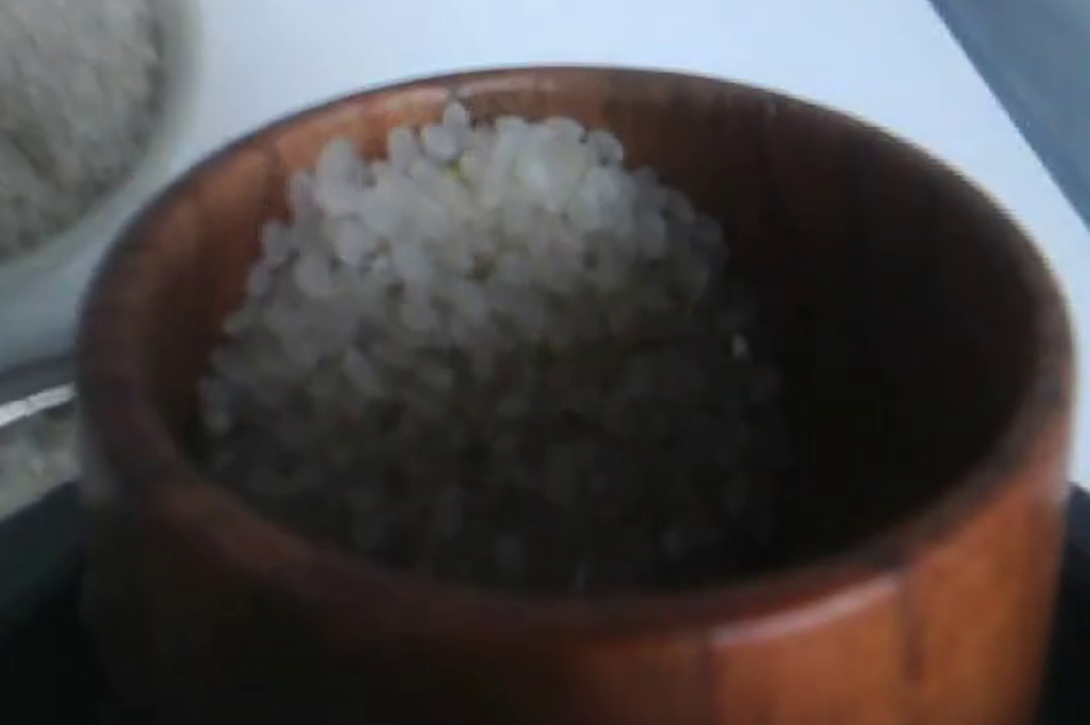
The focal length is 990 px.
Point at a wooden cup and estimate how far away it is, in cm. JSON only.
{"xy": [627, 669], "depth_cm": 5.2}
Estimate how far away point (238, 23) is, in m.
0.27
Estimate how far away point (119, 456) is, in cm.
6.3
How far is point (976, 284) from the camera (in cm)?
8.6
